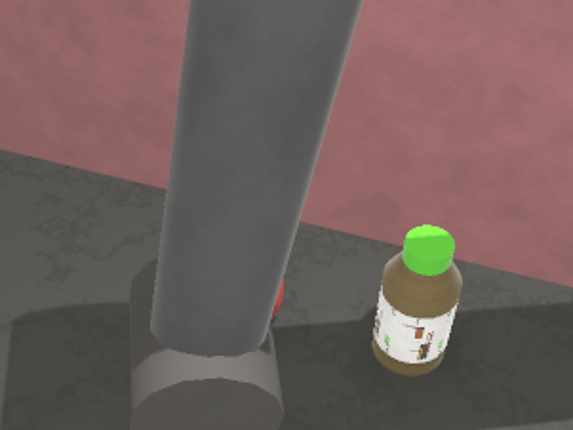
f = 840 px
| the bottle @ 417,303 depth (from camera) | 20.9 in |
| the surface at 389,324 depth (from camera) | 22.0 in |
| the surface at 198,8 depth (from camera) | 10.6 in |
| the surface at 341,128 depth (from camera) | 34.0 in |
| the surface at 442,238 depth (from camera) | 20.8 in |
